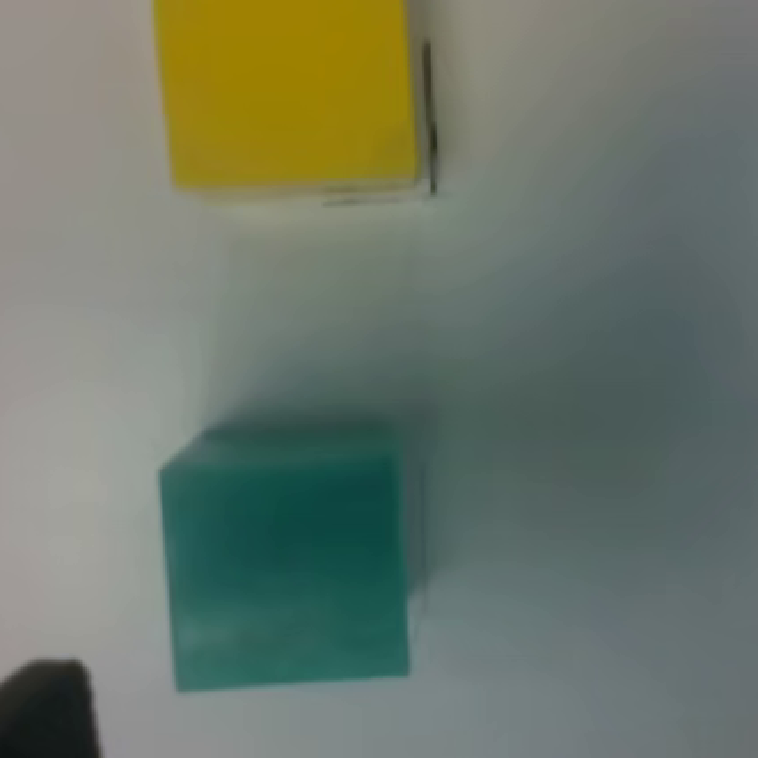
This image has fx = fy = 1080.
required vertical TCP shift to the yellow cube at (x=288, y=89), wrist frame (mm; count up as positive) = 56
the teal-green cube at (x=288, y=554) ahead of fingertips along the gripper's axis (mm) = 65
forward reach from fingertips to the yellow cube at (x=288, y=89) (mm) = 89
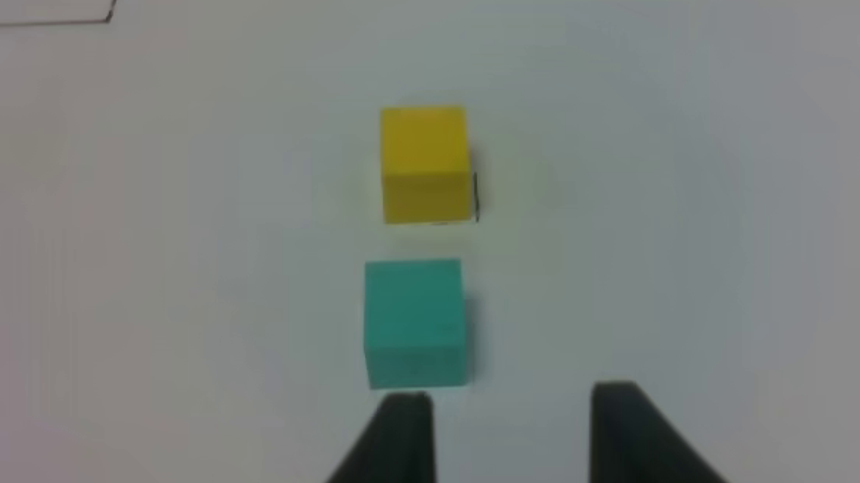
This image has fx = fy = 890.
the yellow cube at (x=426, y=164) ahead of fingertips along the gripper's axis (mm) = 281
forward reach from fingertips to the teal-green cube at (x=417, y=323) (mm) = 212
